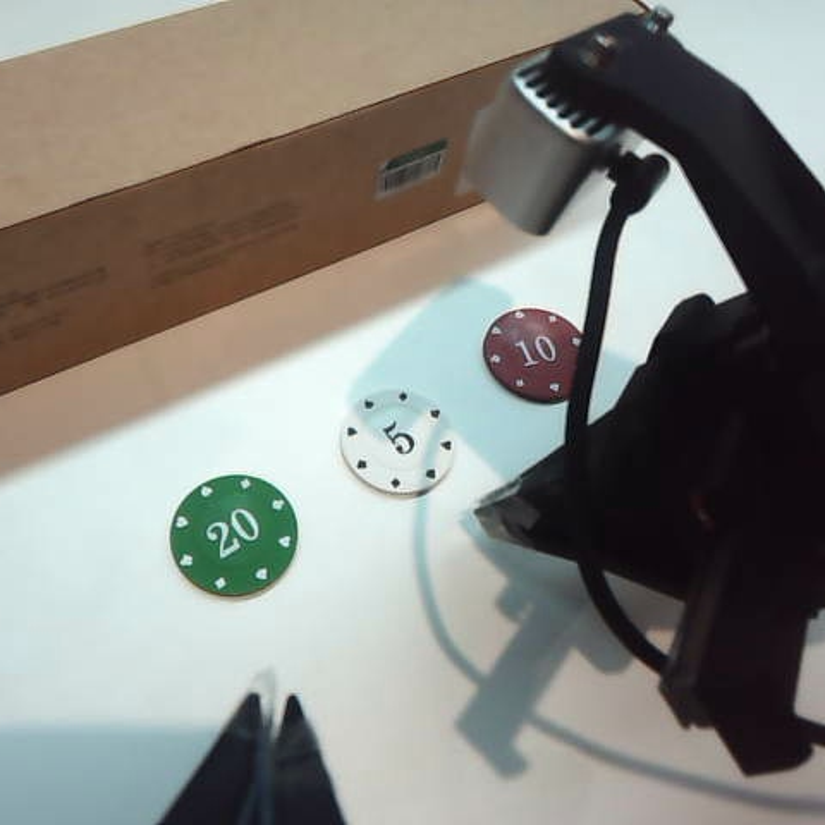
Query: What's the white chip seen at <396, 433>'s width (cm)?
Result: I'd say 4 cm.
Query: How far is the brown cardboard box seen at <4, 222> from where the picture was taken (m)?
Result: 0.20 m.
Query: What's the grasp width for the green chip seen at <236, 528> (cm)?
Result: roughly 4 cm
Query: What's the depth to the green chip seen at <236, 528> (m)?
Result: I'd estimate 0.24 m.
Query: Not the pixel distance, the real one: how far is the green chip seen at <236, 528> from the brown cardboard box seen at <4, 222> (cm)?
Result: 11 cm or so.
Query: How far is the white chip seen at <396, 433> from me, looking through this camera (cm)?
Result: Around 26 cm.
